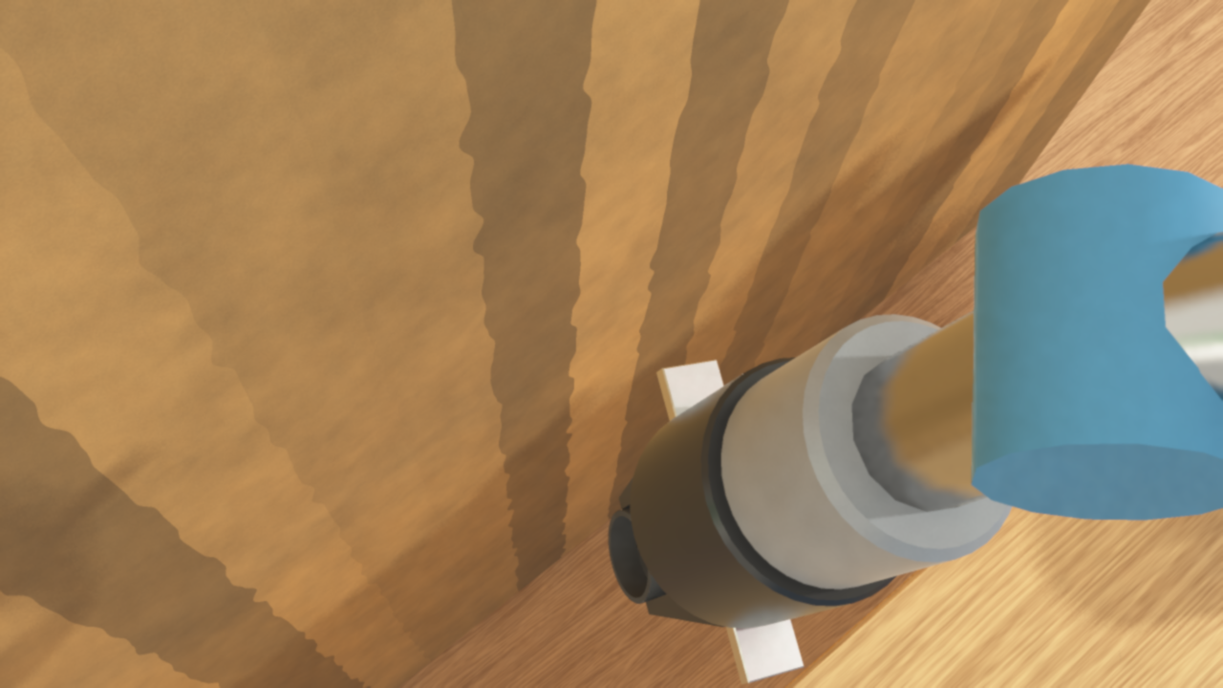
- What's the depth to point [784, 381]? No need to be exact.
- Around 35 cm.
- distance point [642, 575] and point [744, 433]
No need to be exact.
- Around 17 cm.
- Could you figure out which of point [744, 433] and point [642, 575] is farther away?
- Point [642, 575].
